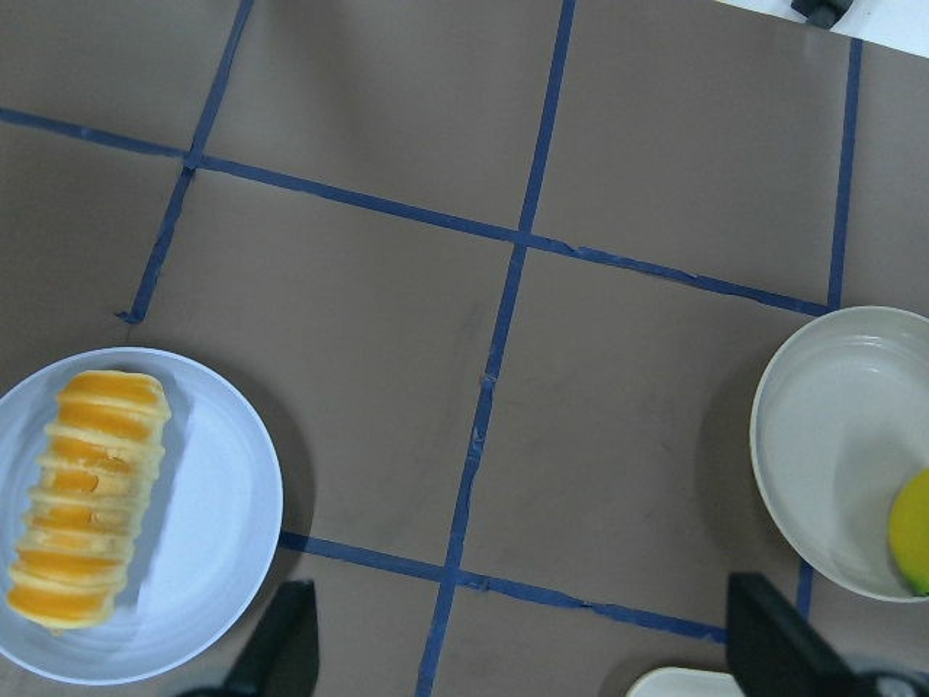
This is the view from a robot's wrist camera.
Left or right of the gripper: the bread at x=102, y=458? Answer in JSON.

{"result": "left"}

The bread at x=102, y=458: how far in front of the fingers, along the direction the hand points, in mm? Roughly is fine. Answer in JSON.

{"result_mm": 230}

